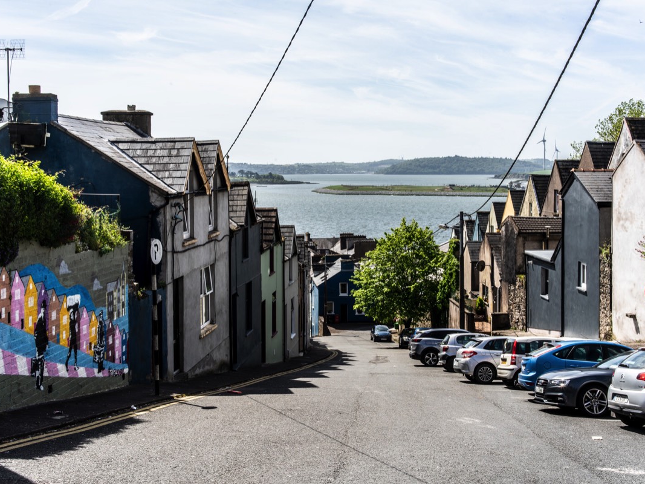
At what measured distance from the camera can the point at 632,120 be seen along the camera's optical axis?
41.0 meters

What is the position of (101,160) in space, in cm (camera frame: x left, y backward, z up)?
(556, -1900, 204)

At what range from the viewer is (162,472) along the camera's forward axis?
29.1 ft

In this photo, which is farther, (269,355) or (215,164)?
(269,355)

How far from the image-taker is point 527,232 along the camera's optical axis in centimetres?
3785

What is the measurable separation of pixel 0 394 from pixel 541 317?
2813 centimetres

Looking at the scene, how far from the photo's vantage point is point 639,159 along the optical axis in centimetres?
2497

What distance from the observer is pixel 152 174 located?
772 inches

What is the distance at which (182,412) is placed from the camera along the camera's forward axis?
1359 cm

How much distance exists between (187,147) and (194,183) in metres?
1.34

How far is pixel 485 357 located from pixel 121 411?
13.5 m

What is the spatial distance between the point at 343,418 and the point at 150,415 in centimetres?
342

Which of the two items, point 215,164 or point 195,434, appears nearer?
point 195,434

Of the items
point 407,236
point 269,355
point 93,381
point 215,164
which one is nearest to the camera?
point 93,381

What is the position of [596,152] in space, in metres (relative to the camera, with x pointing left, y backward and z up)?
(-15.77, -43.77, 5.17)

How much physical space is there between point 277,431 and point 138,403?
3844mm

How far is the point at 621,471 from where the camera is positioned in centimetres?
946

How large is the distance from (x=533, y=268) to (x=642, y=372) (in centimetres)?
2463

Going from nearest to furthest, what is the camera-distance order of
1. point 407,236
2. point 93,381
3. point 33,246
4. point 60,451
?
1. point 60,451
2. point 33,246
3. point 93,381
4. point 407,236

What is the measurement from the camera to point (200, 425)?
1225cm

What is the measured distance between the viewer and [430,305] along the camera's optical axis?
57890 millimetres

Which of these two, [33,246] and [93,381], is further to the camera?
[93,381]

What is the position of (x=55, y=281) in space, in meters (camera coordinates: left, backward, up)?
(4.95, -14.03, -0.72)
